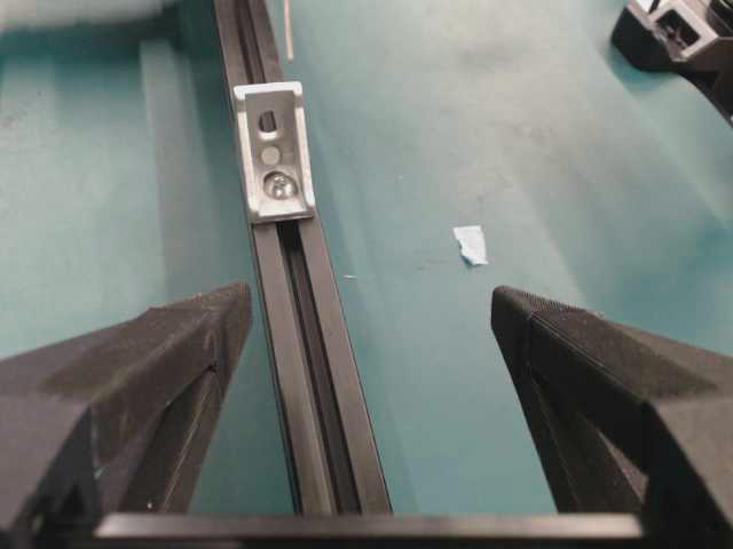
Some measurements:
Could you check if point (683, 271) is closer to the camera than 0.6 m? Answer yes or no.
Yes
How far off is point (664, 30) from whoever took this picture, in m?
0.352 m
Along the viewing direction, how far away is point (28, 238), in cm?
24.0 cm
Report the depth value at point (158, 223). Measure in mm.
249 mm
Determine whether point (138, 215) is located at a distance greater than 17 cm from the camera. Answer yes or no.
Yes
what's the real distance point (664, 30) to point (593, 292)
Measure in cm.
17.4 cm
